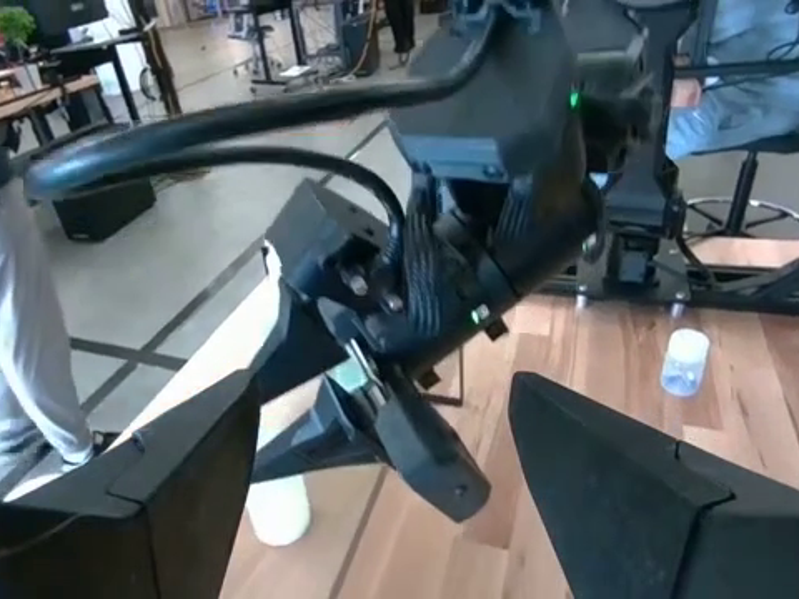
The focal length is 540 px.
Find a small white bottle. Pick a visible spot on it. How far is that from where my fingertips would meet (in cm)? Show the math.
Where the fingertips would meet: at (396, 398), depth ≈ 11.0 cm
Small white bottle: at (688, 341), depth ≈ 50.4 cm
Ahead = object depth − fingertip depth = 50.4 − 11.0 = 39.4 cm
Right of the fingertips ≈ 31.2 cm
Down from the fingertips ≈ 1.7 cm
Total distance = √(ahead² + right² + down²) = √(39.4² + 31.2² + 1.7²) = 50.3 cm
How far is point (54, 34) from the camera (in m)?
3.168
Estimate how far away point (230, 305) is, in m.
2.303
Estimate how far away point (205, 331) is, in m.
2.163
